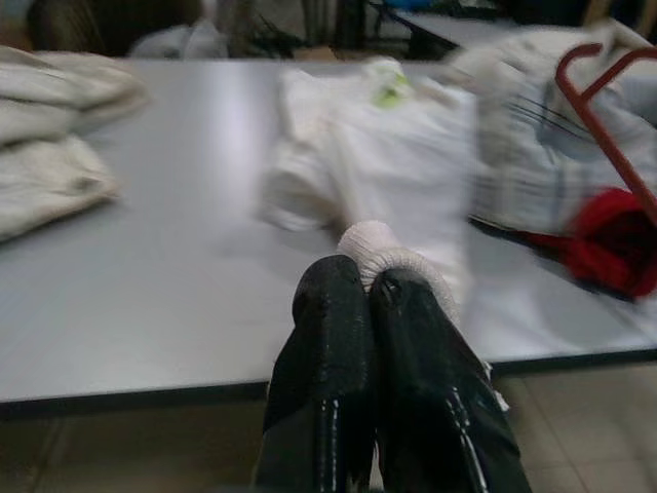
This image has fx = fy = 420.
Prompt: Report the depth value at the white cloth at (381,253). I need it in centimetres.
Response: 9.0

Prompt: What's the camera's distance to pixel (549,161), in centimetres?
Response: 28.7

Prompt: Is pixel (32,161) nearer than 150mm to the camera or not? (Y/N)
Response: N

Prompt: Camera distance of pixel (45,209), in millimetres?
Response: 288

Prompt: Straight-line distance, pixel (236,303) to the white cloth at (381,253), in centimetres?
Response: 18.2

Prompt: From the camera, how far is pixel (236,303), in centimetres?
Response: 25.5

